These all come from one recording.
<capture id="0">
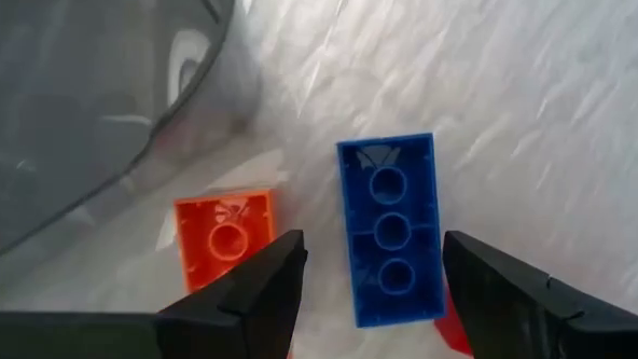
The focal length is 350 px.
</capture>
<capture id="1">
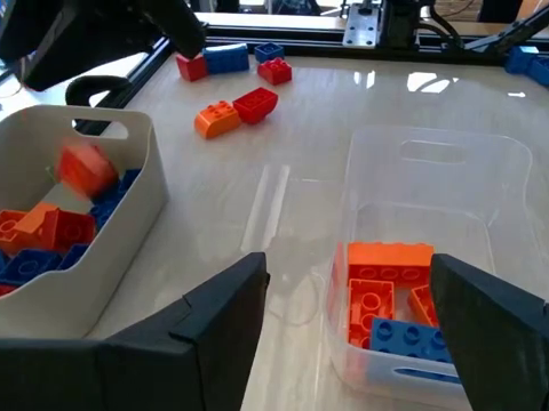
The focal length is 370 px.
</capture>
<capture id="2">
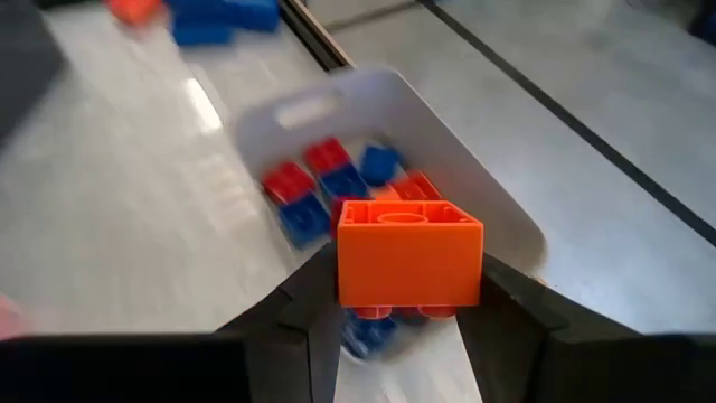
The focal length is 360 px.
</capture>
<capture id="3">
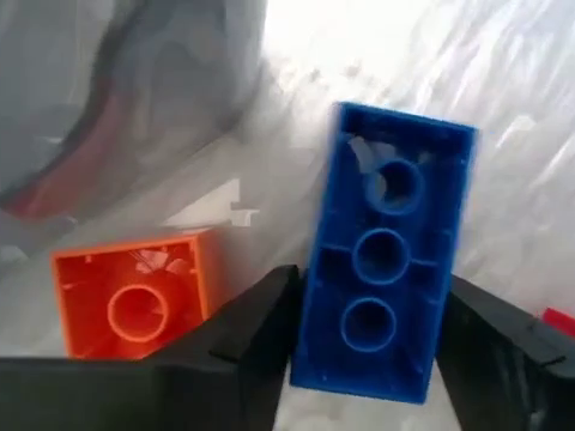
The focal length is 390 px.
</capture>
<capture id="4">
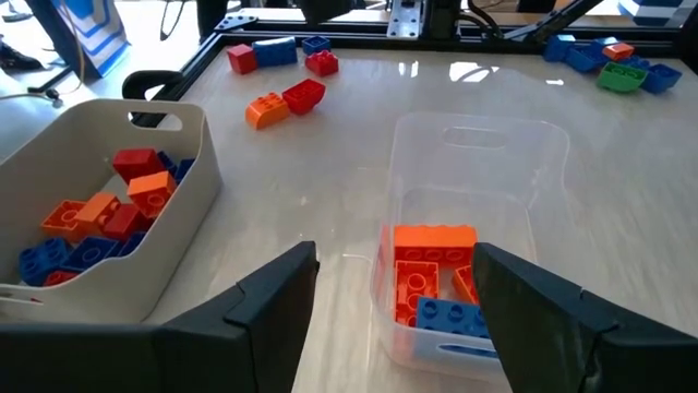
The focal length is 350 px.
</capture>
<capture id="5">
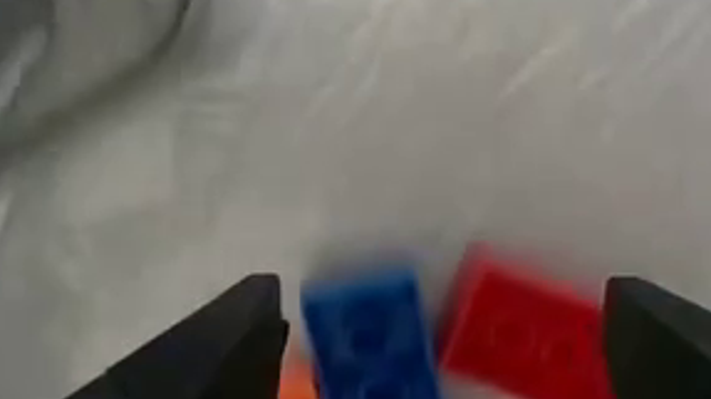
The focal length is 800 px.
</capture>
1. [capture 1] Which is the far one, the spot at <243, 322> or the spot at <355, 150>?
My answer is the spot at <355, 150>.
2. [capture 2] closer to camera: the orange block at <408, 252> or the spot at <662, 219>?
The orange block at <408, 252> is closer.
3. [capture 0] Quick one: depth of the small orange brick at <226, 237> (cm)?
Maybe 13.0 centimeters.
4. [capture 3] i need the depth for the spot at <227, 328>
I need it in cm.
Its depth is about 7.0 centimeters.
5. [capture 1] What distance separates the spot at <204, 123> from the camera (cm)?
About 44.2 centimeters.
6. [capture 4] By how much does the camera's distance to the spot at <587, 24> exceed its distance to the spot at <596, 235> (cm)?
Roughly 25.5 centimeters farther from the camera.
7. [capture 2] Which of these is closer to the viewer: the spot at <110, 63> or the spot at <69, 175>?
The closer one is the spot at <69, 175>.
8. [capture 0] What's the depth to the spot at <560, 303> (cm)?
It's roughly 6.0 centimeters from the lens.
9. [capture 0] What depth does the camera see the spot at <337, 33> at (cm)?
Close to 13.5 centimeters.
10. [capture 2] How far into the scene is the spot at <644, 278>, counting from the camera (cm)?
Around 119.1 centimeters.
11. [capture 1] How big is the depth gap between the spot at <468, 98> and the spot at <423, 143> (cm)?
16.6 centimeters, approximately.
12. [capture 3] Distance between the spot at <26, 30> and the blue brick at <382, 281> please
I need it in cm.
Best guess: 10.8 centimeters.
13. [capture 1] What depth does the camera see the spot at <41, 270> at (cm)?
29.6 centimeters from the camera.
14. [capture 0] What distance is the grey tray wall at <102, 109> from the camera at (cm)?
The depth is 13.5 centimeters.
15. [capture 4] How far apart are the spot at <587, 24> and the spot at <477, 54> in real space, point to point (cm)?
19.5 centimeters or so.
